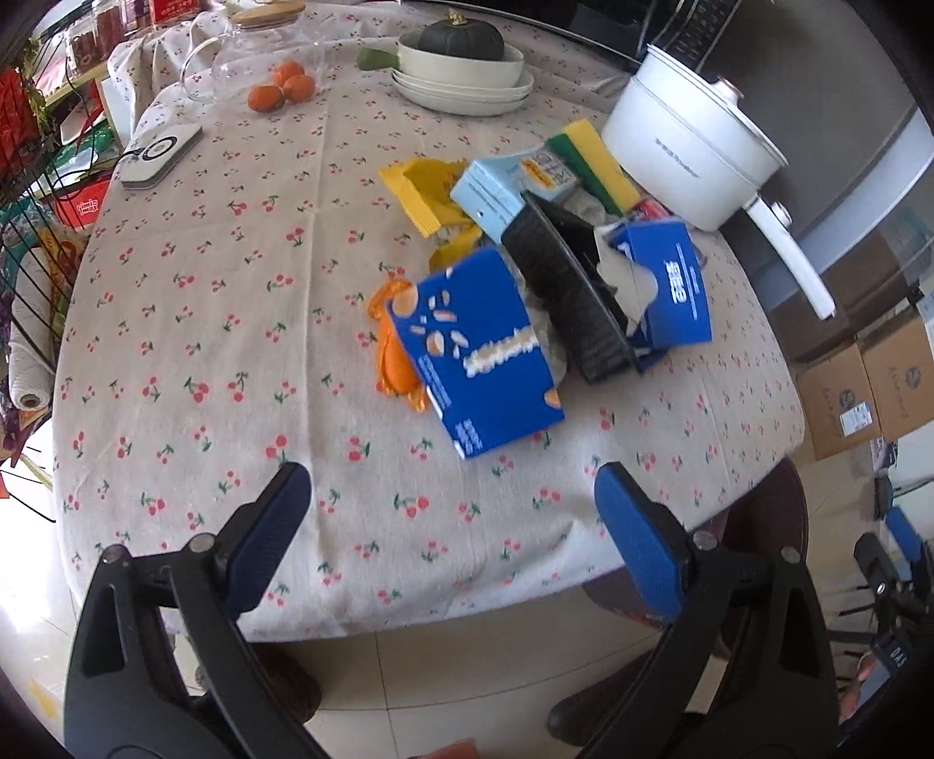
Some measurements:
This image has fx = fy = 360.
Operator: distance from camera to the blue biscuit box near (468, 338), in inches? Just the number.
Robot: 6.5
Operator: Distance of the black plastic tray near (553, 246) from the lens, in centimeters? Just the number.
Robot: 16.4
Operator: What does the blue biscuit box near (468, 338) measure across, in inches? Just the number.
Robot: 2.2
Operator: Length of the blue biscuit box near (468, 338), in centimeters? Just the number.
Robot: 8.9
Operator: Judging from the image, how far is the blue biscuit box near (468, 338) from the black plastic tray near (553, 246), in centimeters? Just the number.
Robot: 6.2
